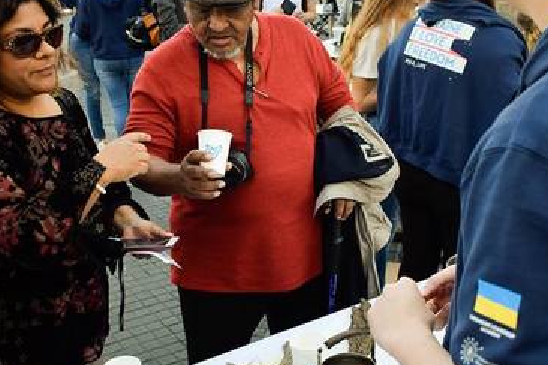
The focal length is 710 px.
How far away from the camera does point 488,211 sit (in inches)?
32.8

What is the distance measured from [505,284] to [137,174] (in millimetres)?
1577

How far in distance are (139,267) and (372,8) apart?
94.7 inches

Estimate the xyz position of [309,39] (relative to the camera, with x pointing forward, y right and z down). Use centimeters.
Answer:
(269, 13, -53)

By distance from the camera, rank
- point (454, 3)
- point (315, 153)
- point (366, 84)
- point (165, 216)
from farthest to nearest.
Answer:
1. point (165, 216)
2. point (366, 84)
3. point (454, 3)
4. point (315, 153)

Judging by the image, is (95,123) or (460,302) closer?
(460,302)

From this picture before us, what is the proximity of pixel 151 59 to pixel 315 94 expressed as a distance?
601 mm

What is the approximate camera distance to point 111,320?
4.26 m

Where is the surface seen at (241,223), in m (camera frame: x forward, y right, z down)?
(2.48, -0.11, 0.14)

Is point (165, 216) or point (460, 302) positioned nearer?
point (460, 302)

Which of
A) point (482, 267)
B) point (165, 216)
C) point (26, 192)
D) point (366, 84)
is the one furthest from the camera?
point (165, 216)

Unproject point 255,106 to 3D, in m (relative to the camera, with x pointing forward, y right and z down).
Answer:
(2.48, -0.06, -0.26)

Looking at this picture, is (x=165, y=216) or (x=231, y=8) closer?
(x=231, y=8)

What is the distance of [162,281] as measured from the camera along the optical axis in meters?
4.83

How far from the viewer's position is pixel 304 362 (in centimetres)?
196

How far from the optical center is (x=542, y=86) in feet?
2.80

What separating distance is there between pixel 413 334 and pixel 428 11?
7.97 ft

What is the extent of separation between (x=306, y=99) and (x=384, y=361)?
100 cm

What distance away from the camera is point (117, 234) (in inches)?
92.0

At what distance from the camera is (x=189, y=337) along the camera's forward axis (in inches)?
105

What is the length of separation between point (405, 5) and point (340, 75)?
1.41 meters

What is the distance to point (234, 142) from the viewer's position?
2.47 m

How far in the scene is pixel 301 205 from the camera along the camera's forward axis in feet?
8.40
